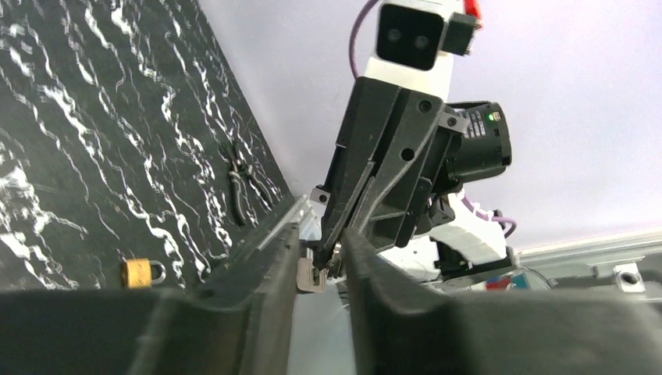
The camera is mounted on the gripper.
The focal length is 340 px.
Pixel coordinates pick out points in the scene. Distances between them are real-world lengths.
Q1. How far would I have to move to get from the point at (622, 248) to the point at (339, 149) in a straight line? A rough figure will do.
A1. approximately 749 millimetres

Q2. How far would I have to move to get from the point at (593, 129) to the point at (129, 183) in a straight line? A rough figure will do.
A2. approximately 795 millimetres

Q3. How far would I have to move to get from the point at (75, 218) to the point at (136, 150) in a straight line? A rough figure will do.
A3. approximately 135 millimetres

Q4. In this picture, how far from the camera is the point at (69, 280)? A rough figure will do.
A4. approximately 370 millimetres

Q5. Compared with the point at (75, 218), is the point at (593, 129) closer to the camera?
A5. nope

Q6. Work out whether the point at (136, 150) or the point at (339, 149) is the more distant one.
A6. the point at (136, 150)

Q7. For the point at (622, 248) and the point at (129, 183), whose distance to the camera is larger?
A7. the point at (622, 248)

